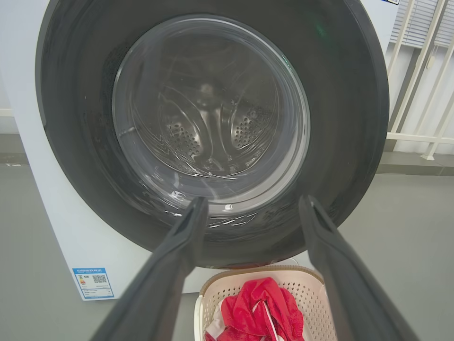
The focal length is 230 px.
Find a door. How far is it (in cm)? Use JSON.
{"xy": [343, 119], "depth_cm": 32.0}
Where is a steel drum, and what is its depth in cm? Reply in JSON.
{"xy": [205, 123], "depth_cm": 42.5}
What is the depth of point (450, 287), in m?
0.690
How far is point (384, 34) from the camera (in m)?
0.369
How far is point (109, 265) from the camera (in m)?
0.494
